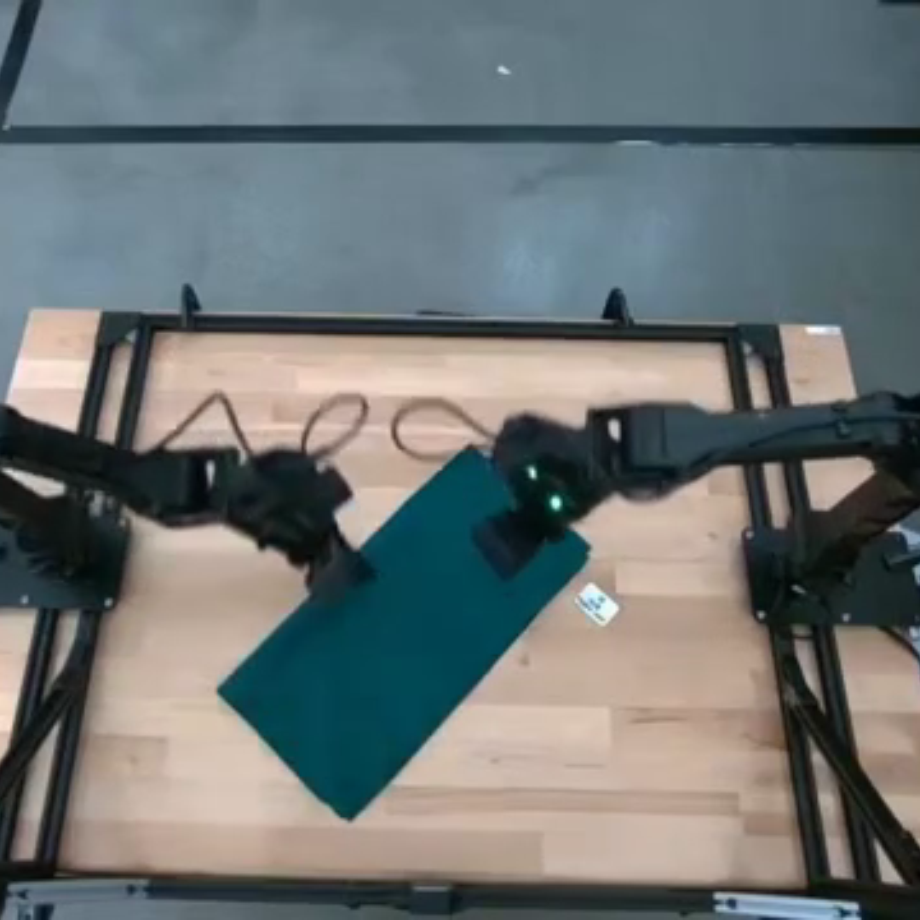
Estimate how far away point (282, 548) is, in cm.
88.6
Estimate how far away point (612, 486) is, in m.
0.728
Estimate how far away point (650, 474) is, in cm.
71.3
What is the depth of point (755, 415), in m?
0.698
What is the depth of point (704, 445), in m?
0.700
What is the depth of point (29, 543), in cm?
89.4
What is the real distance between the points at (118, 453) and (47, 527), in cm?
17.9
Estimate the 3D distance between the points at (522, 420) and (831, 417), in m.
0.260
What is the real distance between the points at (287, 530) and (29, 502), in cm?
27.2
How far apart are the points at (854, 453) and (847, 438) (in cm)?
2.6
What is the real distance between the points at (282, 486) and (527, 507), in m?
0.251
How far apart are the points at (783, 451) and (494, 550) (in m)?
0.277
